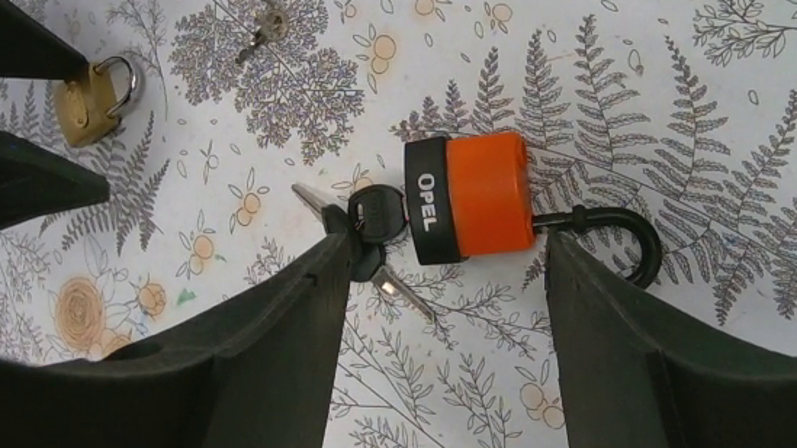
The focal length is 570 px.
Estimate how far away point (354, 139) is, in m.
0.243
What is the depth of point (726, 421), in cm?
5.2
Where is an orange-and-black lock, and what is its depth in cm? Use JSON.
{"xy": [469, 196], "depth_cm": 19.8}
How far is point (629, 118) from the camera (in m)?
0.199
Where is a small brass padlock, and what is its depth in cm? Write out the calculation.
Pixel: (89, 108)
Endpoints: (61, 125), (134, 73)
Apparent span = sqrt((134 - 61)^2 + (125 - 73)^2) = 90 px
Real span ≈ 5.0 cm
Distance = focal length * real span / apparent span = 570 * 5.0 / 90 = 31.7 cm
